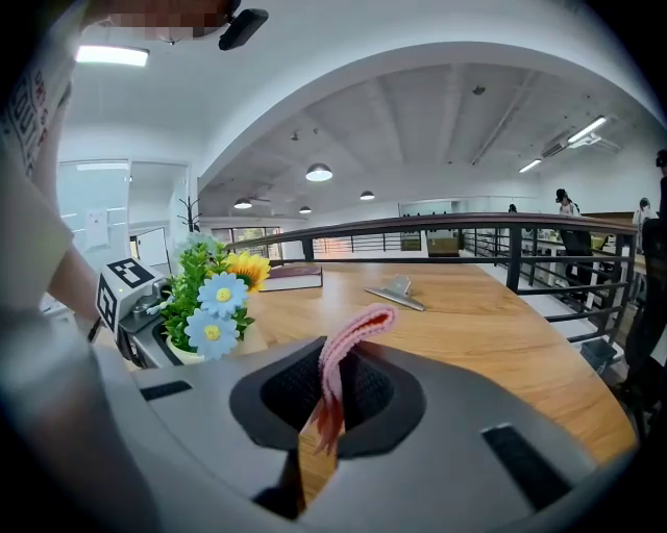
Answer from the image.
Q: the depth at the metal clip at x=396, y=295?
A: approximately 373mm
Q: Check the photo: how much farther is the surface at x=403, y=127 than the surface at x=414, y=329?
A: approximately 2693mm
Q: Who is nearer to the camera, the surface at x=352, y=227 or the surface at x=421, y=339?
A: the surface at x=421, y=339
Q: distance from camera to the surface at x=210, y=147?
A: approximately 1549mm
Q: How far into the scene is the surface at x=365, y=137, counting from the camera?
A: approximately 3411mm
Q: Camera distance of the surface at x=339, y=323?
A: approximately 296mm
